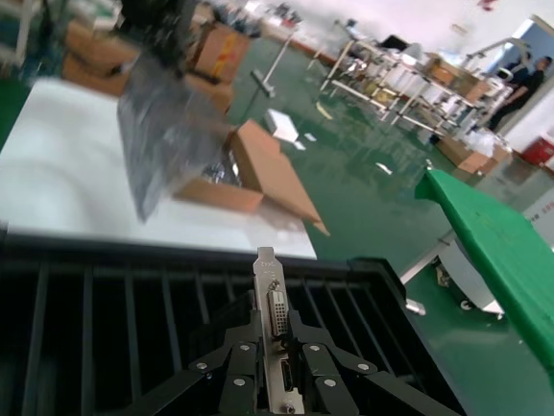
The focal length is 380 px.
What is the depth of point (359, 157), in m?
3.35
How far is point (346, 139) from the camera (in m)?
3.51
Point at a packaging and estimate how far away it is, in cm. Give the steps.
Position in the image: (224, 46)
Opposite edges: (210, 76), (229, 27)
Apparent span = √((229 − 210)² + (76 − 27)²) = 53 px
Real span ≈ 27.2 cm
Distance from the camera = focal length × real span / apparent span = 380 × 27.2 / 53 = 195.0 cm
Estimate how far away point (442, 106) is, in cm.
504.2
